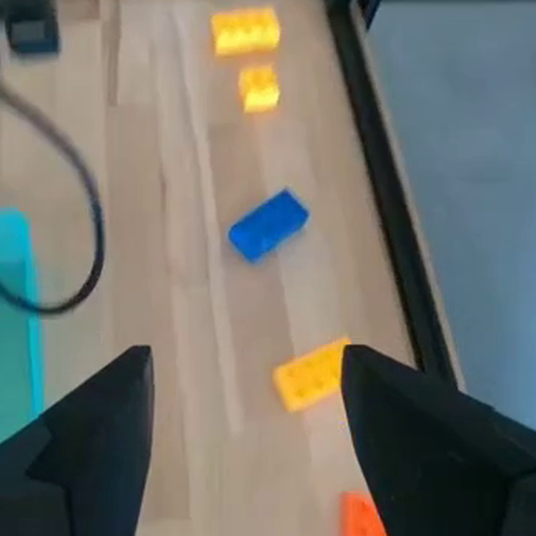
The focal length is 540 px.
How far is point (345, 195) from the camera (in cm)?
49.4
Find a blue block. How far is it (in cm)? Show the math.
Position in the image: (277, 218)
Opposite edges: (238, 248), (299, 202)
Apparent span = sqrt((299 - 238)^2 + (248 - 202)^2) = 76 px
Real span ≈ 6.8 cm
Depth = focal length * real span / apparent span = 540 * 6.8 / 76 = 48.3 cm
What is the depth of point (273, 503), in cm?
39.5
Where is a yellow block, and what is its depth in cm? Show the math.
Position in the image: (310, 375)
Opposite edges: (308, 353), (327, 395)
Apparent span = sqrt((327 - 308)^2 + (395 - 353)^2) = 46 px
Real span ≈ 3.5 cm
Depth = focal length * real span / apparent span = 540 * 3.5 / 46 = 41.1 cm
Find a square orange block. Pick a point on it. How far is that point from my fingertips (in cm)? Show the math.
Where the fingertips would meet: pixel (253, 377), depth ≈ 10.9 cm
Square orange block: pixel (258, 79), depth ≈ 51.2 cm
Forward = object depth - fingertip depth = 51.2 - 10.9 = 40.3 cm
Right of the fingertips ≈ 4.5 cm
Down from the fingertips ≈ -21.5 cm
Total distance = sqrt(forward^2 + right^2 + down^2) = sqrt(40.3^2 + 4.5^2 + (-21.5)^2) = 45.9 cm
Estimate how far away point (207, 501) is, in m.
0.392
